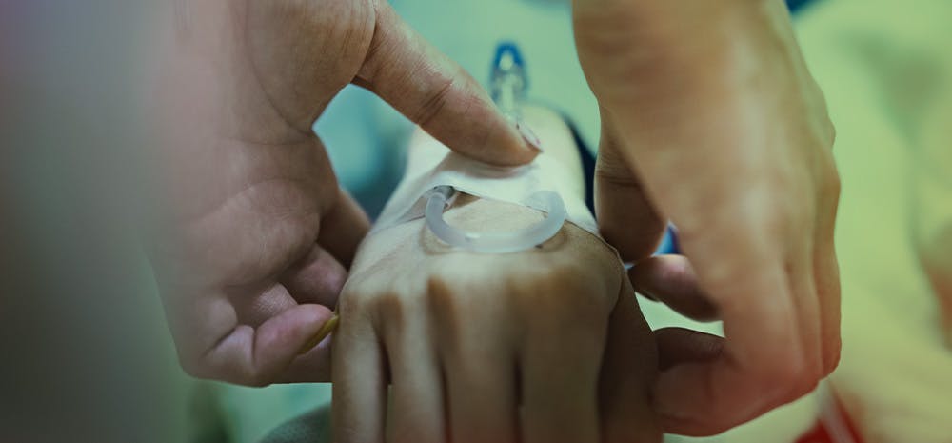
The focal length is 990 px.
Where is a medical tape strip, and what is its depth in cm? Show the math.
Location: (480, 184)
Endpoints: (402, 180), (583, 190)
Size in pixels = sqrt((583 - 402)^2 + (190 - 180)^2) = 181 px
Actual size ≈ 5.8 cm
Depth = focal length * actual size / size in pixels = 990 * 5.8 / 181 = 31.7 cm
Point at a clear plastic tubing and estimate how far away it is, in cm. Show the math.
Location: (496, 238)
Endpoints: (426, 223), (561, 225)
Size in pixels = sqrt((561 - 426)^2 + (225 - 223)^2) = 135 px
Actual size ≈ 3.6 cm
Depth = focal length * actual size / size in pixels = 990 * 3.6 / 135 = 26.4 cm
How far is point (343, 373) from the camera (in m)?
0.252
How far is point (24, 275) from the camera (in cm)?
21.6
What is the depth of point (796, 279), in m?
0.211
